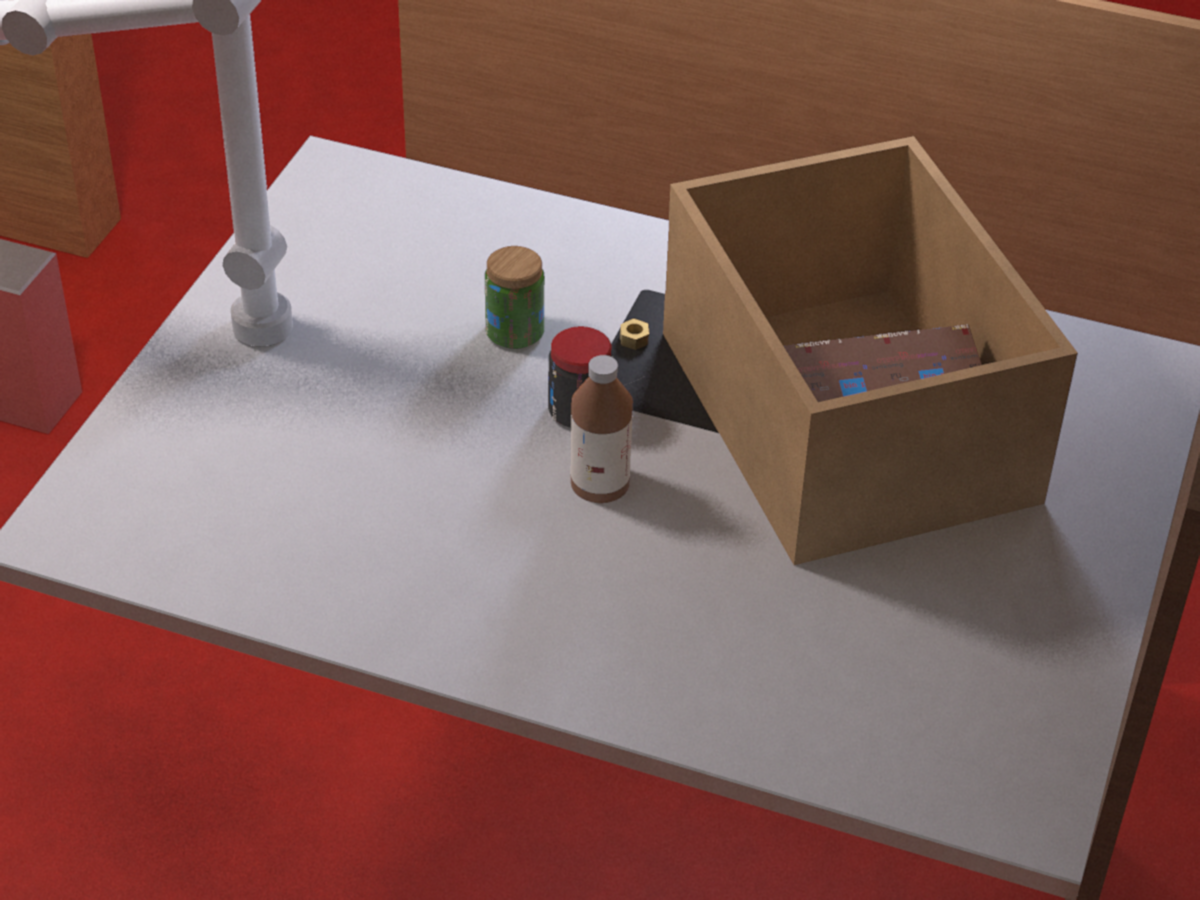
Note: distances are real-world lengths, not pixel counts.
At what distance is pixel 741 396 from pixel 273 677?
1.323 metres

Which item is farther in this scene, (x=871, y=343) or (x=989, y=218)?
(x=989, y=218)

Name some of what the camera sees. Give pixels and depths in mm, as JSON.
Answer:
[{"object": "jar", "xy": [514, 297], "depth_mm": 2586}, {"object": "nut", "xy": [634, 329], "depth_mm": 2665}]

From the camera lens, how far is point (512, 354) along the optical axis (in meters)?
2.641

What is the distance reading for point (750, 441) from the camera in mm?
2449

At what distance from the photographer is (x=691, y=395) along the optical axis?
2594 millimetres

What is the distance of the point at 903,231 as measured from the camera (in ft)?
8.696

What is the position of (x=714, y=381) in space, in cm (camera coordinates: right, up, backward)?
(12.9, 7.7, -252.4)

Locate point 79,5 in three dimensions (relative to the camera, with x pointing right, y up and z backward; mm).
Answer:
(-545, 466, -2356)

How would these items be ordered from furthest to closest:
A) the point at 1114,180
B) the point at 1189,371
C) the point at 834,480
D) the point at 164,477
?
the point at 1114,180 > the point at 1189,371 > the point at 164,477 > the point at 834,480

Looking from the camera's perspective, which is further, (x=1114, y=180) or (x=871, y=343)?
(x=1114, y=180)

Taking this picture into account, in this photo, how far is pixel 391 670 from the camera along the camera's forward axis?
2283 mm

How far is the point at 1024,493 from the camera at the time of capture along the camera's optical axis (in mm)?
2451

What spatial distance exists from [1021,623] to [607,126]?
1127 mm

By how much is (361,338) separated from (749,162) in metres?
0.730

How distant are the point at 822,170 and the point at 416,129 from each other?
35.89 inches

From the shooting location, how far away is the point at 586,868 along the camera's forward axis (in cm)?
326.1

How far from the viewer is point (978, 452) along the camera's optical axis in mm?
2378
